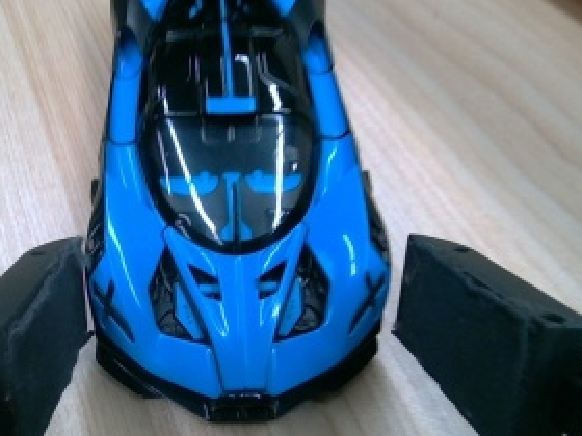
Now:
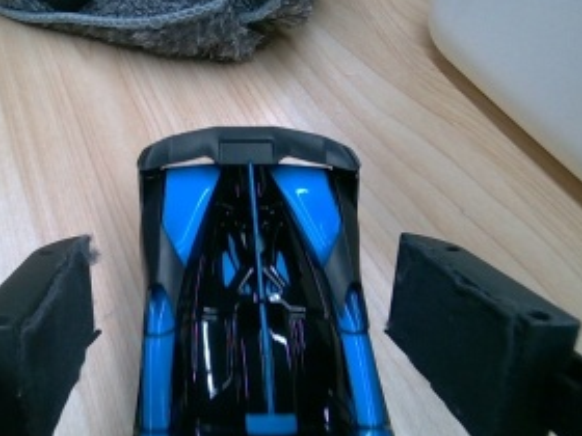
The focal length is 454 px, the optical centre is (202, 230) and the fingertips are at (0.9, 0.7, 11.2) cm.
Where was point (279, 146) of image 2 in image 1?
out of view
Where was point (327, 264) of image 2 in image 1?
[289, 17]
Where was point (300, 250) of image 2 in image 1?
out of view
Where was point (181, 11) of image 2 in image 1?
out of view
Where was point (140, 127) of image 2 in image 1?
out of view
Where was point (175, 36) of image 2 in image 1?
out of view
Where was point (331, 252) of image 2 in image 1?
[294, 7]
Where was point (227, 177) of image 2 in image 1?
out of view
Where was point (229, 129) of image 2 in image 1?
out of view
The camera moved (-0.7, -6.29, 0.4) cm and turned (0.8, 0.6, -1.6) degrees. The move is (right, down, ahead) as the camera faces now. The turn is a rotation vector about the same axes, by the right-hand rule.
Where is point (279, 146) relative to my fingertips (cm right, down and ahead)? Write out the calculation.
Match in image 1: out of view, so can't triangulate
Estimated depth ~ 13.9 cm
Right of the camera = (x - centre x) * depth / focal length = (279 - 202) * 13.9 / 454 = 2.4 cm
Down from the camera = (y - centre y) * depth / focal length = (146 - 230) * 13.9 / 454 = -2.6 cm
Offset = (right, down, depth) - fingertips = (2.4, -2.6, 13.9) - (0.9, 0.7, 11.2) = (1.5, -3.3, 2.7) cm
Would the fingertips close on that exact spot? no
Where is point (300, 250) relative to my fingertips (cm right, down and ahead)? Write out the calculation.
Match in image 1: out of view, so can't triangulate
Estimated depth ~ 11.2 cm
Right of the camera = (x - centre x) * depth / focal length = (300 - 202) * 11.2 / 454 = 2.4 cm
Down from the camera = (y - centre y) * depth / focal length = (250 - 230) * 11.2 / 454 = 0.5 cm
Offset = (right, down, depth) - fingertips = (2.4, 0.5, 11.2) - (0.9, 0.7, 11.2) = (1.5, -0.2, 0.0) cm
Would the fingertips close on that exact spot? yes
